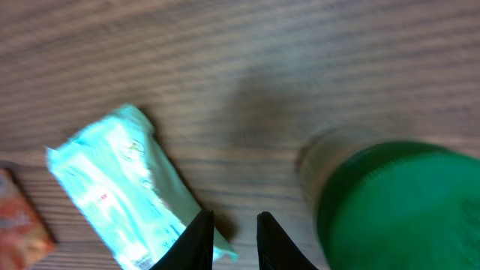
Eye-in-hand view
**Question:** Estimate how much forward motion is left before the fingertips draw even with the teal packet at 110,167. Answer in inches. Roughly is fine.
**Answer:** Around 2 in forward.

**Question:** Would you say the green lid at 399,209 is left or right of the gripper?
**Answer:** Should be right.

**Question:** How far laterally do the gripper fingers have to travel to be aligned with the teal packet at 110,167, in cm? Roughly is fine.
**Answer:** Roughly 8 cm left.

